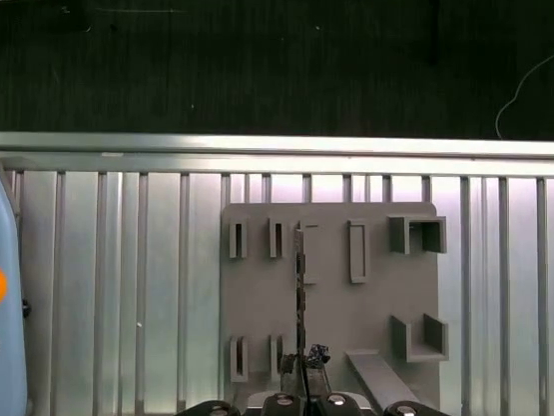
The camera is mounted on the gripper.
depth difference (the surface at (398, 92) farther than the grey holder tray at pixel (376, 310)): 83.8 cm
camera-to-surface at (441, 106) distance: 122.5 cm
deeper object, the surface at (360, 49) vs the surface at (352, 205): the surface at (360, 49)
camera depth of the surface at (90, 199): 37.7 cm
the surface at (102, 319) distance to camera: 37.4 cm
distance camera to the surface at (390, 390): 28.4 cm
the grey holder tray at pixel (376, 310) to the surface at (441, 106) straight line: 103.0 cm
